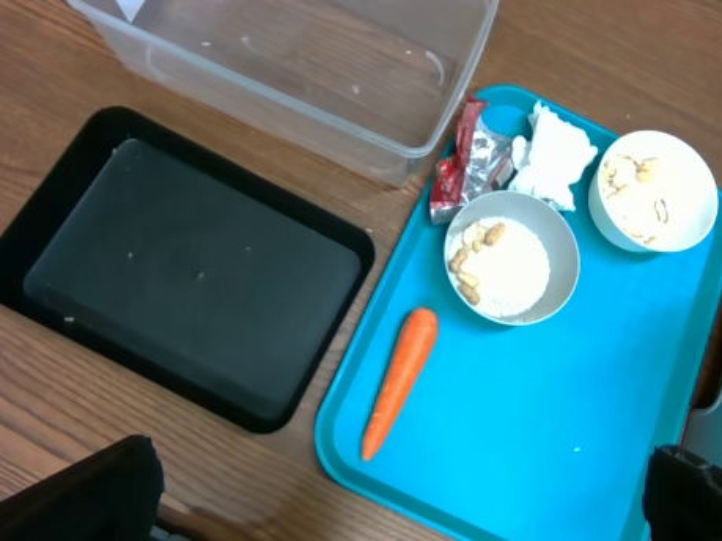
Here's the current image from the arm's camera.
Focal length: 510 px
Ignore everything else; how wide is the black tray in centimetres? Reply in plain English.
The black tray: about 27.3 cm.
